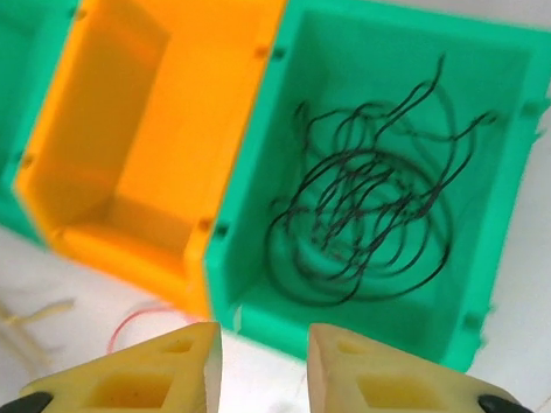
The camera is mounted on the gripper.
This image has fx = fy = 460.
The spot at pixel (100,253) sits 271 mm from the camera.
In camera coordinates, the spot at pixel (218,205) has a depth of 217 mm.
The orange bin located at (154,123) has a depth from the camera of 316 mm.
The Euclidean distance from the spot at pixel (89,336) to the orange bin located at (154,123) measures 156 mm.
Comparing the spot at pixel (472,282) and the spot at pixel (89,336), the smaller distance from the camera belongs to the spot at pixel (472,282).
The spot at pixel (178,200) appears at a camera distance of 306 mm.
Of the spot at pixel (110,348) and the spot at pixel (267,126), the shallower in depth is the spot at pixel (267,126).
